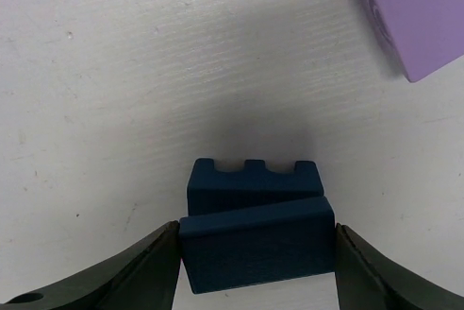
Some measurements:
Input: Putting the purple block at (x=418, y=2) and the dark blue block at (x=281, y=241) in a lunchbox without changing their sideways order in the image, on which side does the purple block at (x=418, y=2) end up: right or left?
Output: right
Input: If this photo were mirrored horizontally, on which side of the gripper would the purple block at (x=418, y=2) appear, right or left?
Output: left
